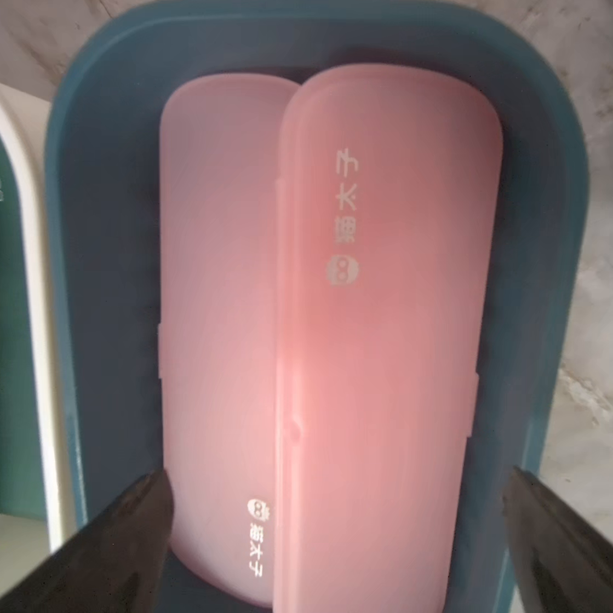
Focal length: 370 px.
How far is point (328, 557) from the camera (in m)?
0.143
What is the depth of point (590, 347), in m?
0.171
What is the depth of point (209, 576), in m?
0.180
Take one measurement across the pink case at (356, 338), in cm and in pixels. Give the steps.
Actual size ≈ 7.1 cm
Edges: (279, 337), (477, 342)
Size in the image = √((477 - 279)² + (342 - 337)²) = 198 px
